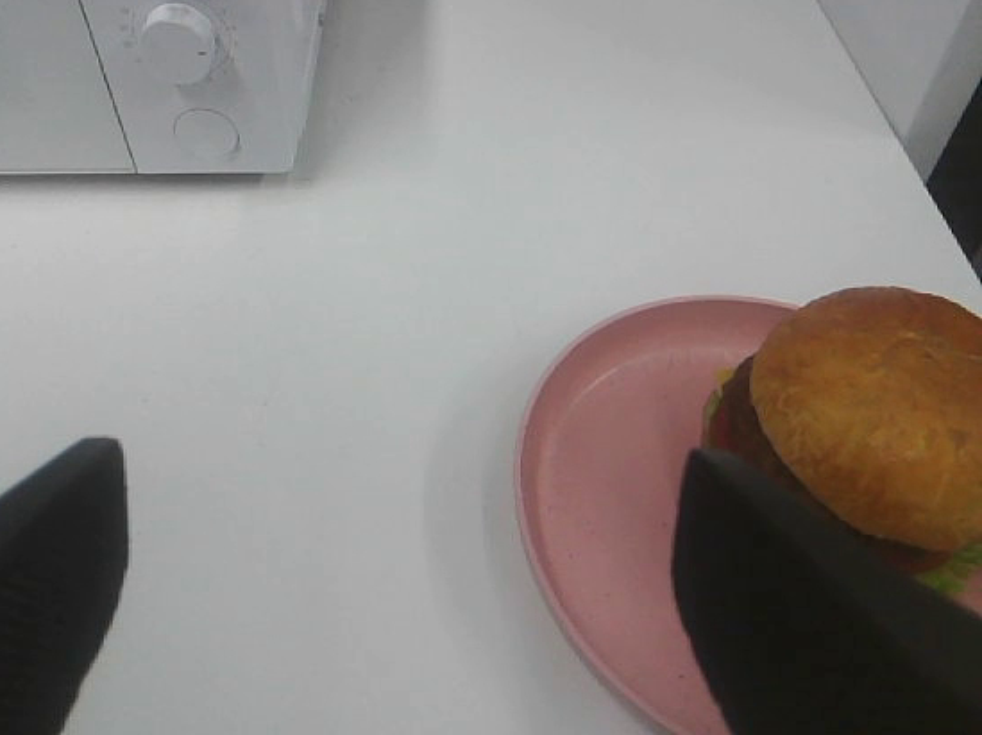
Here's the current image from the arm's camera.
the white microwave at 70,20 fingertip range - 409 millimetres
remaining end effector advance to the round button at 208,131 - 400 millimetres
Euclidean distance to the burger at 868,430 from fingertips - 215 millimetres
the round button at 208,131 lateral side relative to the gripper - left
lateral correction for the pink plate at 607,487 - right
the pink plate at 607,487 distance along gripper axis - 214 millimetres
